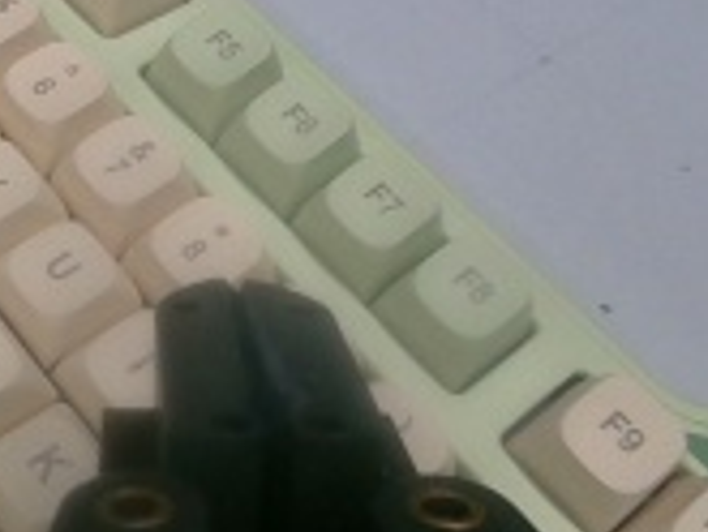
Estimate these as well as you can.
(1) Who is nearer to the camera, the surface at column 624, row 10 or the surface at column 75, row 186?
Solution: the surface at column 75, row 186
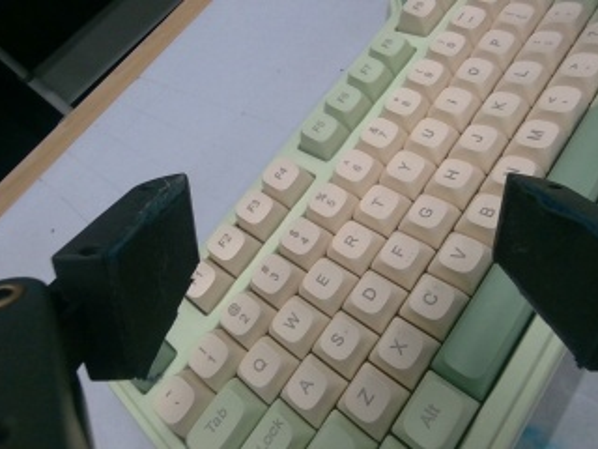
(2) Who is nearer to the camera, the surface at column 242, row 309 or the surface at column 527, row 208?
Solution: the surface at column 527, row 208
